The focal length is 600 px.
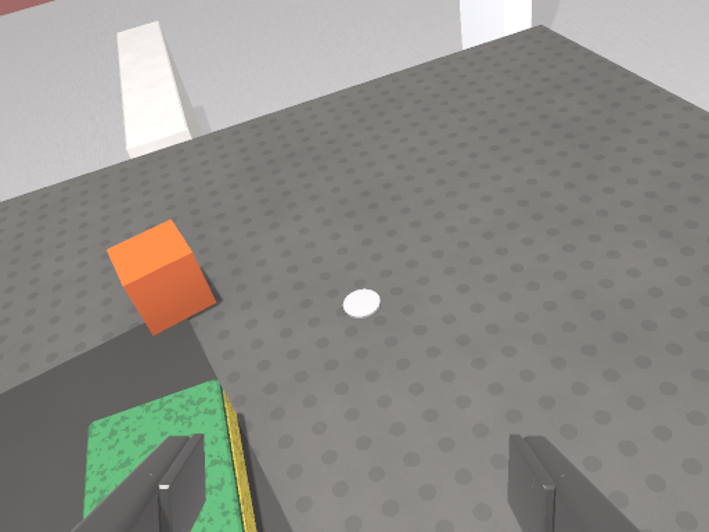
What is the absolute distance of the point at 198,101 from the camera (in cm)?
232.3

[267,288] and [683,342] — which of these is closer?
[683,342]

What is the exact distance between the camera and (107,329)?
34.1 cm

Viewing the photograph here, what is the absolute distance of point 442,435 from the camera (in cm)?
25.2

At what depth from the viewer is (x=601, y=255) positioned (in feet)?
1.03

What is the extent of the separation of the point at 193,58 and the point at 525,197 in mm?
2612

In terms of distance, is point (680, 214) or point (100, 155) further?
point (100, 155)

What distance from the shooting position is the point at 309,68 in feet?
7.76

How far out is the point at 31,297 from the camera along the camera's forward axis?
1.233 feet

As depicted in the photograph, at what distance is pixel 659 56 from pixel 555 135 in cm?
184.8

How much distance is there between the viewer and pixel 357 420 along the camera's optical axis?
265 millimetres

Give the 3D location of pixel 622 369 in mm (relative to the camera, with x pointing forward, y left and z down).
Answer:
(260, -116, 45)

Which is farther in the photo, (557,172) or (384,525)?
(557,172)

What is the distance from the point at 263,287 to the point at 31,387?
0.13 m

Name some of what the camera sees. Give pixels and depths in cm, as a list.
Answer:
- block [161,276]: 31.0 cm
- coin [362,304]: 31.5 cm
- sponge [159,420]: 24.9 cm

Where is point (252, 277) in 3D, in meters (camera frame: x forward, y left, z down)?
(0.351, 0.060, 0.007)

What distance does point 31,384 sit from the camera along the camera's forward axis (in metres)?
0.32

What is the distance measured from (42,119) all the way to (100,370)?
253.6 centimetres
